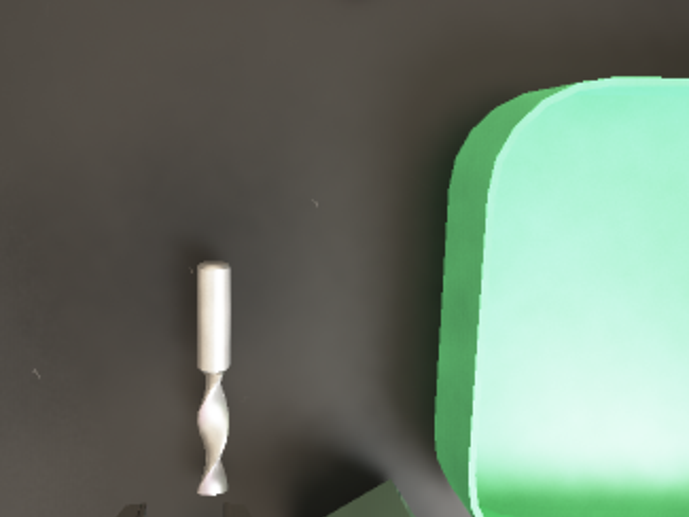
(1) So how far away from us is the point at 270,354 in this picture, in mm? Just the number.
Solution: 227
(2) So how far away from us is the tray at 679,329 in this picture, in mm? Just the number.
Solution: 255
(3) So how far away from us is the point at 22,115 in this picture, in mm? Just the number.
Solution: 191
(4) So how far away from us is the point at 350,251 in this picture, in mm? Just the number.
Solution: 226
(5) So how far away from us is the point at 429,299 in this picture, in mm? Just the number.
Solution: 236
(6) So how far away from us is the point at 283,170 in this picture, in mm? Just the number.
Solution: 215
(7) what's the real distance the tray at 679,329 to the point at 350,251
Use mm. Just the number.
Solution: 129
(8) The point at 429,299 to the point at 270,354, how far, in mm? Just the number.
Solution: 65
